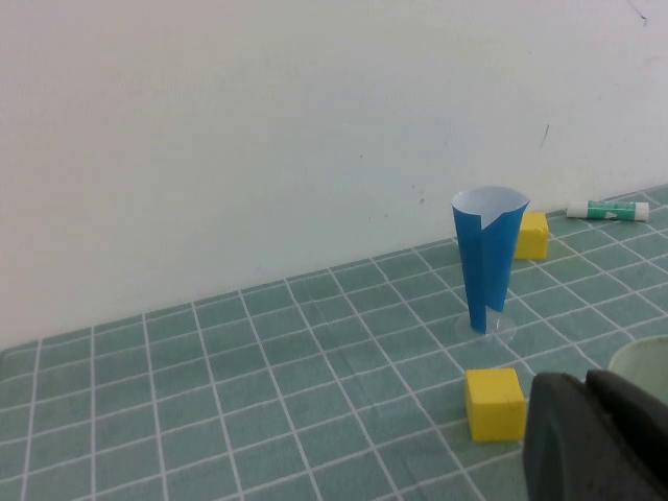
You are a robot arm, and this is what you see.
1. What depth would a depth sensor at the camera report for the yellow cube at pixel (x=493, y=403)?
17.7 inches.
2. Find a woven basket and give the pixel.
There isn't a woven basket in this view.
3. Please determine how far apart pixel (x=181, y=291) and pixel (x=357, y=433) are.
11.0 inches.
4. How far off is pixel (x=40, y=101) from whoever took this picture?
21.6 inches.
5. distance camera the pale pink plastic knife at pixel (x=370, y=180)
I don't see any pale pink plastic knife in this image.
